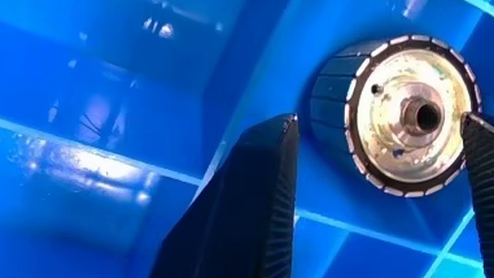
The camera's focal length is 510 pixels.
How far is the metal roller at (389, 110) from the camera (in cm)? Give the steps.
True size ≈ 3.7 cm
Edges: (370, 182), (410, 35)
Apparent size = √((410 − 370)² + (182 − 35)²) = 152 px
Depth = focal length × true size ÷ apparent size = 510 × 3.7 ÷ 152 = 12.4 cm
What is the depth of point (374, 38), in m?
0.137
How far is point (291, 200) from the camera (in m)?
0.083
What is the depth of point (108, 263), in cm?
13.9
